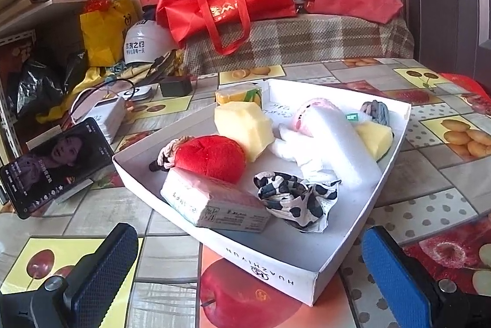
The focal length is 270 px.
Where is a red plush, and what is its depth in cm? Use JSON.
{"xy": [211, 156], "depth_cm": 24.3}
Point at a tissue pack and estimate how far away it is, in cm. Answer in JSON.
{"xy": [216, 205], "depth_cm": 16.8}
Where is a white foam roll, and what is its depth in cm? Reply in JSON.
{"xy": [341, 143], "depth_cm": 23.9}
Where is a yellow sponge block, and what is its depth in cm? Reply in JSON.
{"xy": [243, 127], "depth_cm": 26.5}
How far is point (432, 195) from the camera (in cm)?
22.7
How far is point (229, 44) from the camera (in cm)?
74.9
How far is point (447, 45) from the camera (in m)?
0.699
